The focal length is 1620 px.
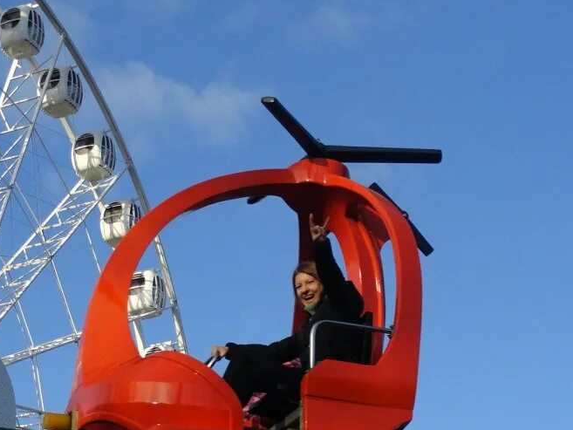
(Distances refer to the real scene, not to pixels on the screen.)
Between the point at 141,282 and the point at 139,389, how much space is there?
19.5m

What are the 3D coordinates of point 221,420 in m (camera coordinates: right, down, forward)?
(-0.30, 0.96, 7.53)

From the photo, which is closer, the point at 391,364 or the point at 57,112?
the point at 391,364

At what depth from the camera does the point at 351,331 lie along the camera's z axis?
8.14 metres

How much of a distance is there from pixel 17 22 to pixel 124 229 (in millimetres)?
3939

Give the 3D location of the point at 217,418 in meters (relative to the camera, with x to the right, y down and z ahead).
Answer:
(-0.32, 0.95, 7.53)

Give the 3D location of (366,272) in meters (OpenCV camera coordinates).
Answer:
(0.42, 0.31, 8.59)

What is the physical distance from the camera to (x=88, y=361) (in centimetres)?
805

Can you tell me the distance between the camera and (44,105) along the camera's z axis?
26711 mm

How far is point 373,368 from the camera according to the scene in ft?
25.7

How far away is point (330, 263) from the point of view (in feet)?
27.9

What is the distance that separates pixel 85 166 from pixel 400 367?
19571mm

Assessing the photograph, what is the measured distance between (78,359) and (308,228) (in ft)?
5.00

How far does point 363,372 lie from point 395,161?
168 centimetres

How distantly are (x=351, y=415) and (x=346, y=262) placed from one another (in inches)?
51.2

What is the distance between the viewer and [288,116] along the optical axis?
8709 millimetres

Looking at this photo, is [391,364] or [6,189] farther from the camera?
[6,189]

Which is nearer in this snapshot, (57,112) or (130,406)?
(130,406)

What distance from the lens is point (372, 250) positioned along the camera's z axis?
341 inches

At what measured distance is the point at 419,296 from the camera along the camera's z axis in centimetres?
820

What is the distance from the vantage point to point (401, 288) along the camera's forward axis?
320 inches
